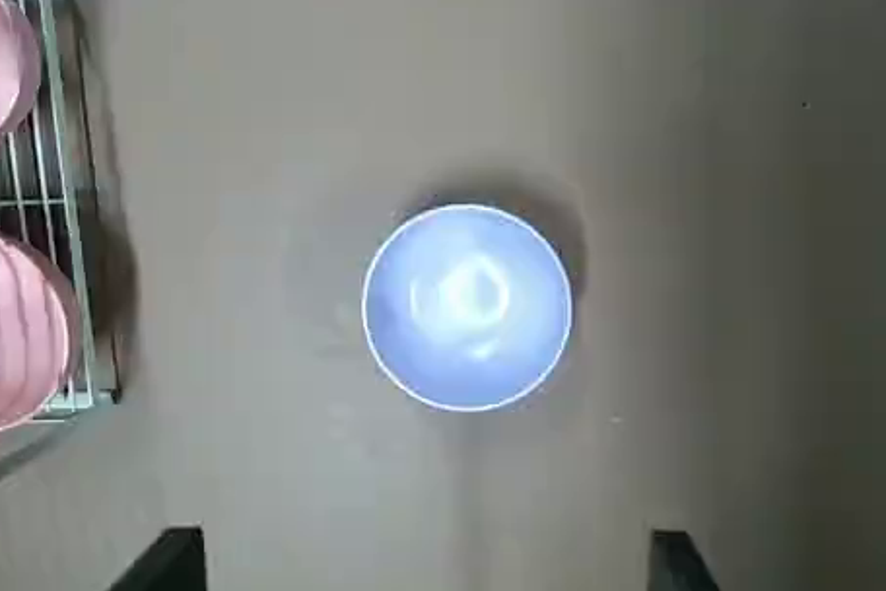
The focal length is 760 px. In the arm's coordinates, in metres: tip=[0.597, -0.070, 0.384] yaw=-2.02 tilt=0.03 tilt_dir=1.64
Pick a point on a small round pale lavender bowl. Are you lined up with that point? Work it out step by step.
Small round pale lavender bowl: pixel (469, 308)
Going straight down, the gripper lands at: (481, 298)
Error right in the picture ≈ -0.008 m
Error up in the picture ≈ -0.006 m
Picture right, in the arm's axes = (cos(yaw), sin(yaw)) = (cos(-2.02), sin(-2.02)) = (-0.434, -0.901)
Picture up, in the arm's axes = (-sin(yaw), cos(yaw)) = (0.901, -0.434)
Move = error right × picture right + error up × picture up = -0.008 × (-0.434, -0.901) + (-0.006) × (0.901, -0.434) = (-0.002, 0.010) m
Goal = tip + move = (0.597, -0.070) + (-0.002, 0.010) = (0.595, -0.060) m
Distance to move = √((-0.002)² + 0.010²) = 0.010 m
Lined up (within 0.02 m)? 0.010 < 0.02, so yes
